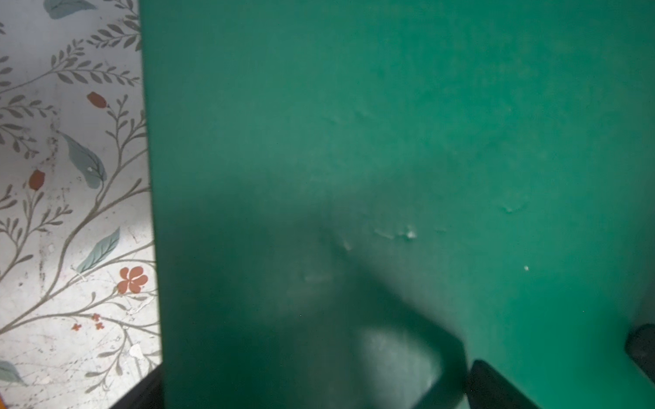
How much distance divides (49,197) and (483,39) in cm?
20.7

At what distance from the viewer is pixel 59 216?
15.3 cm

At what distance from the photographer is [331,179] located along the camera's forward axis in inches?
2.87

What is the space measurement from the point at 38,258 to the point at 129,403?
0.429ft

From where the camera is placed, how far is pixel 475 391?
0.088 m

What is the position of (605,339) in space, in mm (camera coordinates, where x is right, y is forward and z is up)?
(111, 119, -51)

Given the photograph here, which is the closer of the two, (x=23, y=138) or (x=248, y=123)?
(x=248, y=123)

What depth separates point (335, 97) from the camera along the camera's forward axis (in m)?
0.071

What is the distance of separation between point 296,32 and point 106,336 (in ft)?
0.600

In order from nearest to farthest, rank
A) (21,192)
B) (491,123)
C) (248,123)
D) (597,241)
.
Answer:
(248,123)
(491,123)
(597,241)
(21,192)

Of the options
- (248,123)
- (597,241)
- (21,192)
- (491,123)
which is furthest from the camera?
(21,192)

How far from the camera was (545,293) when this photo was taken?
0.104 meters

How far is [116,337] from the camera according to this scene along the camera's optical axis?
16.1 cm

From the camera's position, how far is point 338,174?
0.073m

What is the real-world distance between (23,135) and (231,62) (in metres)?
0.161

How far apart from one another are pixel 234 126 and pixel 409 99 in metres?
0.045

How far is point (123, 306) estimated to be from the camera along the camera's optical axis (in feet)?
0.533

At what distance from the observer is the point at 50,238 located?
0.496ft

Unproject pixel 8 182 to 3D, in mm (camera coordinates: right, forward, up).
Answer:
(-164, 146, 11)

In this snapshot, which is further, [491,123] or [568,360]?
[568,360]

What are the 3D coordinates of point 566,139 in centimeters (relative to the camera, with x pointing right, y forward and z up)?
(7.9, 9.9, 2.0)

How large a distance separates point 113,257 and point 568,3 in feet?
0.733

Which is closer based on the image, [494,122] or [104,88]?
[494,122]
